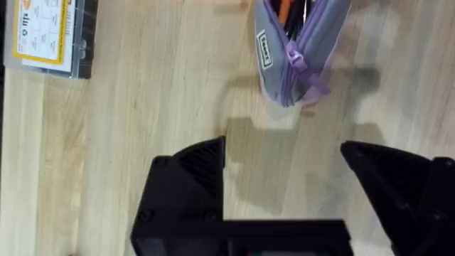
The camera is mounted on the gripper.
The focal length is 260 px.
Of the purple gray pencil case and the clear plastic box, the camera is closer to the purple gray pencil case.
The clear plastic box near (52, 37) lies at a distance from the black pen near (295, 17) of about 33.5 cm.
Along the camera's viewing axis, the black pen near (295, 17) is 28.0 cm out.
